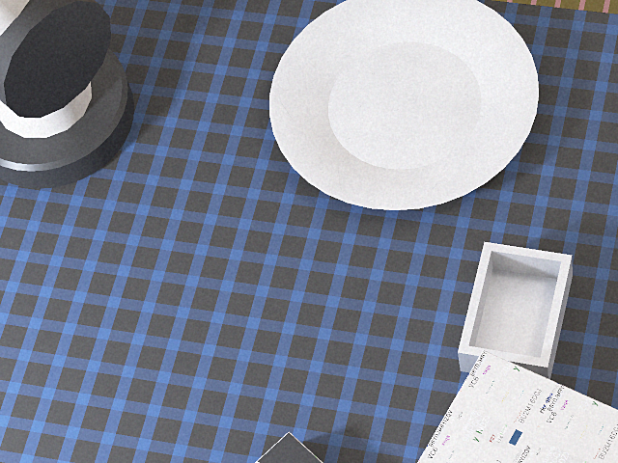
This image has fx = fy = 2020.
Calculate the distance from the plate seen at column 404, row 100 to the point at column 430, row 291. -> Around 0.18 m.
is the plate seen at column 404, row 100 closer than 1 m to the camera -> No.
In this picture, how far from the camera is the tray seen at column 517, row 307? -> Around 1.56 m.
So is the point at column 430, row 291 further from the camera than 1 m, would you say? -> Yes.
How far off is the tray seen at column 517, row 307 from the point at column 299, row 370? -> Around 0.17 m.
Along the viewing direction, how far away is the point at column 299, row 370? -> Around 1.56 m.
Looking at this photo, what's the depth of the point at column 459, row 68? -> Around 1.68 m.
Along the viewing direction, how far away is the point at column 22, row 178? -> Around 1.66 m.
